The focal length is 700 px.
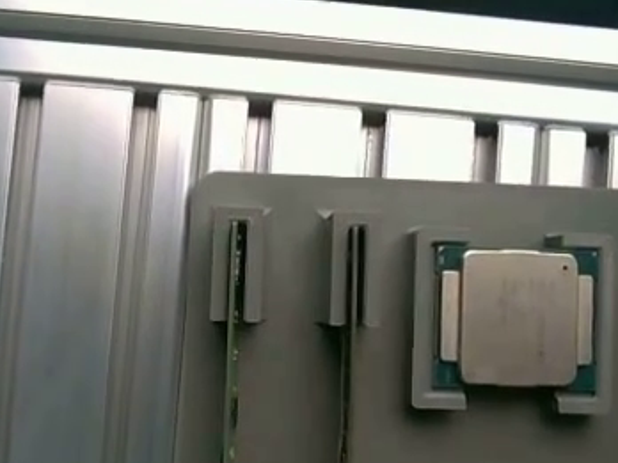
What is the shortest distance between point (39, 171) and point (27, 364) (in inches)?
2.62

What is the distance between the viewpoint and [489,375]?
223 mm

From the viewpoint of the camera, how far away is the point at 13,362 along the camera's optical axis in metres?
0.228

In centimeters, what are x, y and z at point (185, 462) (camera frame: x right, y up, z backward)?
(-4.1, -7.7, -22.7)

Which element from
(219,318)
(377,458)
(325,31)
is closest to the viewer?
(219,318)

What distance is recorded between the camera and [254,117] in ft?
0.818

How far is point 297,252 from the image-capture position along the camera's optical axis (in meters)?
0.235

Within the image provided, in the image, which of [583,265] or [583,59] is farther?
[583,59]

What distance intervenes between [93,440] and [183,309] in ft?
0.177

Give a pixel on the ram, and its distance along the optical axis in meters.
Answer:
(231, 423), 0.212 meters

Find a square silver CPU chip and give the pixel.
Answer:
(514,316)

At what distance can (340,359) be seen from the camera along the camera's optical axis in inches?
9.13

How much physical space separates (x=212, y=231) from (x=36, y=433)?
9.1 centimetres

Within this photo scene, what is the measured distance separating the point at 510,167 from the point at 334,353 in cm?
9.1

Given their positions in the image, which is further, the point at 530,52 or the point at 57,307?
the point at 530,52

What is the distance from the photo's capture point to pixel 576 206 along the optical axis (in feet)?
0.812

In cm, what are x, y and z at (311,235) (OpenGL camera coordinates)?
(0.0, -0.1, -23.6)

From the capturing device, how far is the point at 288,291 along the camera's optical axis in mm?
233

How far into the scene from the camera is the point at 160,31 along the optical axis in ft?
0.805
